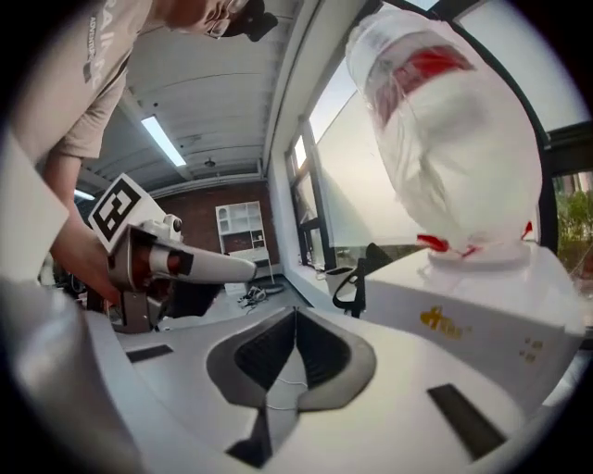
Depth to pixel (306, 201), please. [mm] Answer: 2330 mm or so.
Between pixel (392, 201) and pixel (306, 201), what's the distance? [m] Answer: Just about 1.637 m.
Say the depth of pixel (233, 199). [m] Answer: About 3.250 m from the camera.
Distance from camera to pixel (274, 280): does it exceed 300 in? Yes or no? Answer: no
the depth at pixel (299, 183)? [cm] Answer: Looks like 238.1 cm.
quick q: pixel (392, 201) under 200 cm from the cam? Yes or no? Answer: yes
